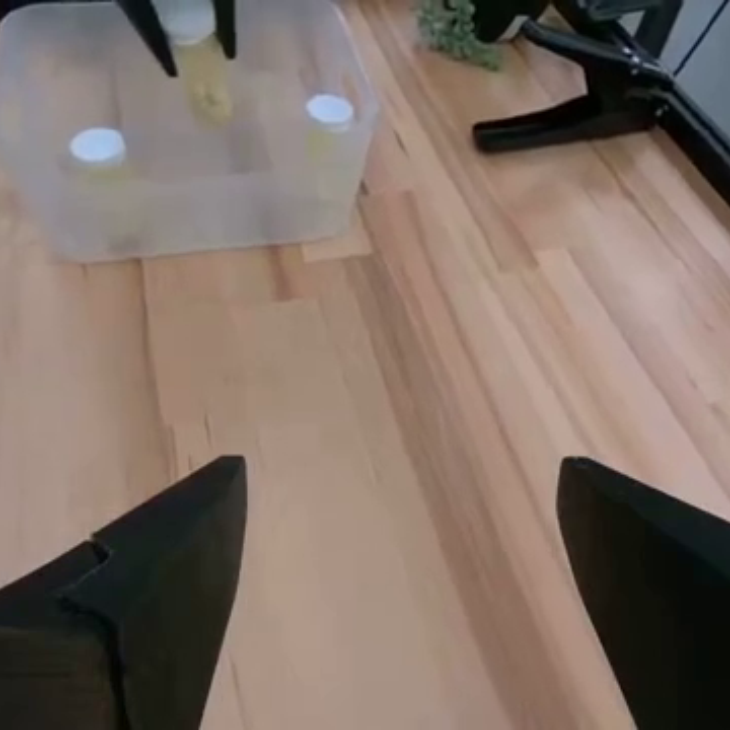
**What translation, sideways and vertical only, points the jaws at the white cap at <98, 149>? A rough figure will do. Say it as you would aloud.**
Left by fourteen centimetres and up by four centimetres.

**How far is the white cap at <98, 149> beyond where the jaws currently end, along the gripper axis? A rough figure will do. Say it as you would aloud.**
Twenty-six centimetres.

